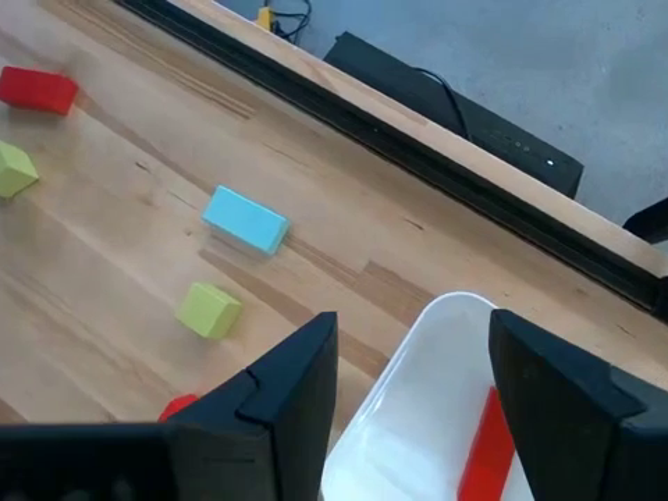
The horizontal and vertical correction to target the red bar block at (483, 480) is six centimetres to the right and nineteen centimetres down.
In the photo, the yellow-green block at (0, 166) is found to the left of the gripper.
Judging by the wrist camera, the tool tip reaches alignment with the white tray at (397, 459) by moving down.
